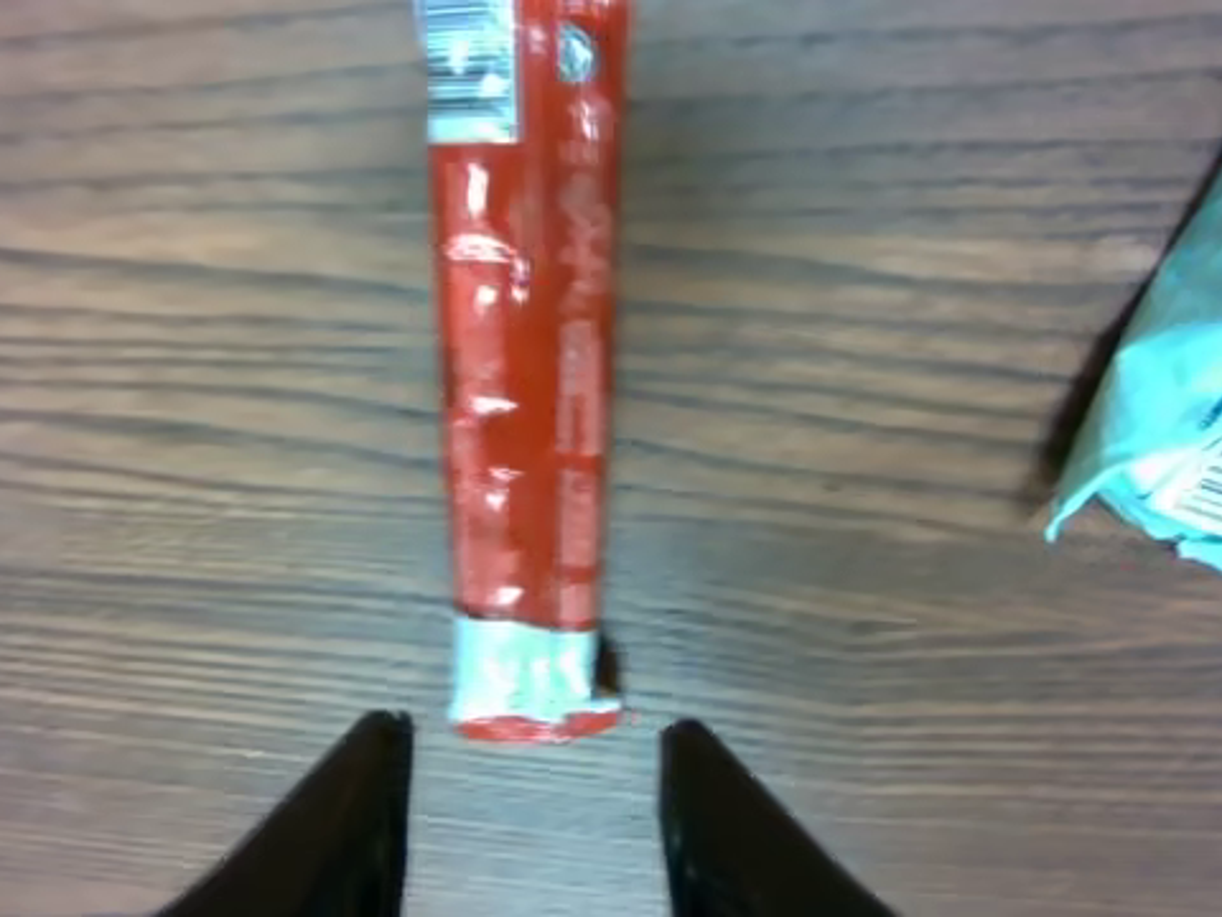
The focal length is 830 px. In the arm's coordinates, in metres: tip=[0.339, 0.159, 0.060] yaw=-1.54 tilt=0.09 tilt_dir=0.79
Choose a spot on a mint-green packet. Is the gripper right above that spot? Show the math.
Mint-green packet: at (1220, 447)
Where the gripper would land: (562, 546)
Offset right in the image ≈ 0.098 m
Offset up in the image ≈ 0.025 m
Image right, in the arm's axes = (cos(yaw), sin(yaw)) = (cos(-1.54), sin(-1.54)) = (0.031, -1.000)
Image up, in the arm's axes = (-sin(yaw), cos(yaw)) = (1.000, 0.031)
Move = offset right × image right + offset up × image up = 0.098 × (0.031, -1.000) + 0.025 × (1.000, 0.031) = (0.028, -0.097) m
Goal = tip + move = (0.339, 0.159) + (0.028, -0.097) = (0.367, 0.062) m
Length of the move = √(0.028² + (-0.097)²) = 0.101 m
Lined up (within 0.02 m)? 0.101 ≥ 0.02, so no
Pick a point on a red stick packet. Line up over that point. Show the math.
Red stick packet: at (525, 54)
Where the gripper would land: (562, 546)
Offset right in the image ≈ -0.007 m
Offset up in the image ≈ 0.077 m
Image right, in the arm's axes = (cos(yaw), sin(yaw)) = (cos(-1.54), sin(-1.54)) = (0.031, -1.000)
Image up, in the arm's axes = (-sin(yaw), cos(yaw)) = (1.000, 0.031)
Move = offset right × image right + offset up × image up = -0.007 × (0.031, -1.000) + 0.077 × (1.000, 0.031) = (0.077, 0.009) m
Goal = tip + move = (0.339, 0.159) + (0.077, 0.009) = (0.416, 0.168) m
Length of the move = √(0.077² + 0.009²) = 0.078 m
Lined up to begin with (within 0.02 m)? 0.078 ≥ 0.02, so no
